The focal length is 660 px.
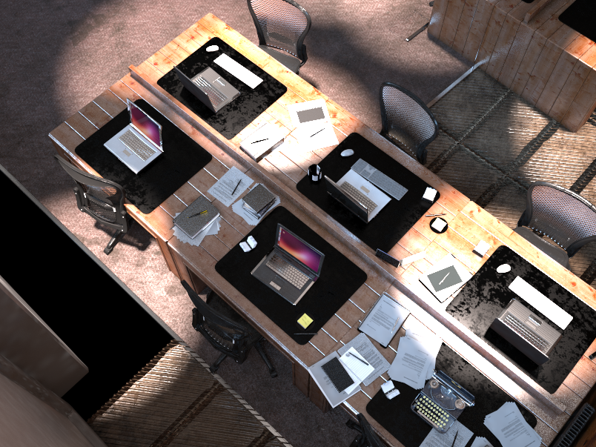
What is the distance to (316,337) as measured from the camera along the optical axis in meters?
4.30

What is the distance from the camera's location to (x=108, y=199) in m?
4.75

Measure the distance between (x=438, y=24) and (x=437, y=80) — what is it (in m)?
0.57

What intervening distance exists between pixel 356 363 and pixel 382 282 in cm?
60

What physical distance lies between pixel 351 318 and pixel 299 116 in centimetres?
168

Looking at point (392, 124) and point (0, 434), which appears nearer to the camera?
point (0, 434)

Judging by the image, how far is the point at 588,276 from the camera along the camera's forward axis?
5323 millimetres

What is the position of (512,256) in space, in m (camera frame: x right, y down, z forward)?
(1.49, 0.23, 4.57)

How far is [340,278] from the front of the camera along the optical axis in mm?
4495

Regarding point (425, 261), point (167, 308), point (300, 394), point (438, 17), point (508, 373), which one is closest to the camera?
point (508, 373)

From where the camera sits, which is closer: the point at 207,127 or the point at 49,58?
the point at 207,127

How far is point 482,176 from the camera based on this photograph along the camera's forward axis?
5762 mm

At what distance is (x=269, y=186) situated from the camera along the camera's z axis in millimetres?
4851

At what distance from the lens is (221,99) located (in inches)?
205

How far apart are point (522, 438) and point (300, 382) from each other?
151 cm

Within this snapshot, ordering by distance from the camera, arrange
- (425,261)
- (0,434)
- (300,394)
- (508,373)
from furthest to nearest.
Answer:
1. (300,394)
2. (425,261)
3. (508,373)
4. (0,434)

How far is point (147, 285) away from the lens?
17.3 feet

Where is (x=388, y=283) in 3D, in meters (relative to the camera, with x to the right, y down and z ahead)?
(0.61, 0.41, 4.49)

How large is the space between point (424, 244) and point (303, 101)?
4.99 feet

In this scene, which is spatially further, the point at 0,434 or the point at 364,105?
the point at 364,105

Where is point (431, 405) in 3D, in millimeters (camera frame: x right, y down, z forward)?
(836, 1135, 4092)

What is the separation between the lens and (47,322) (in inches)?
202

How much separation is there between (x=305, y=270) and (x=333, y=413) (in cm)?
112
